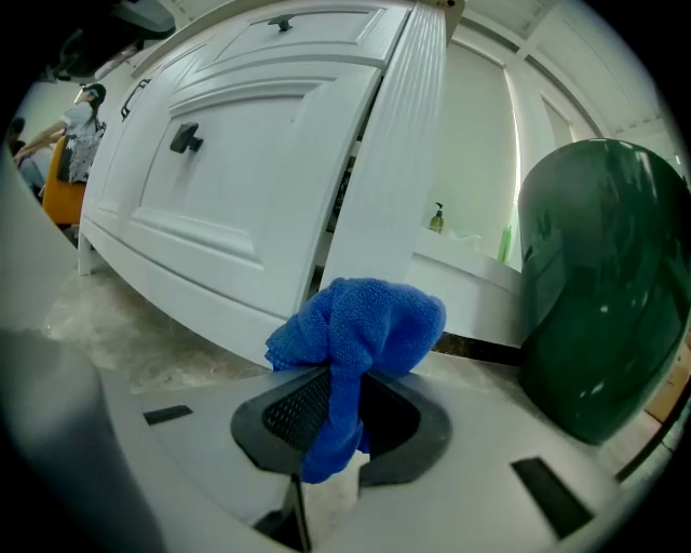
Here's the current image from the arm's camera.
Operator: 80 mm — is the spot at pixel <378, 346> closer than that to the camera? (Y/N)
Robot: N.
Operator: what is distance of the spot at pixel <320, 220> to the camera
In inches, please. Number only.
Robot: 3.9
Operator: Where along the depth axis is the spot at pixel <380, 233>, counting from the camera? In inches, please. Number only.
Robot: 3.8
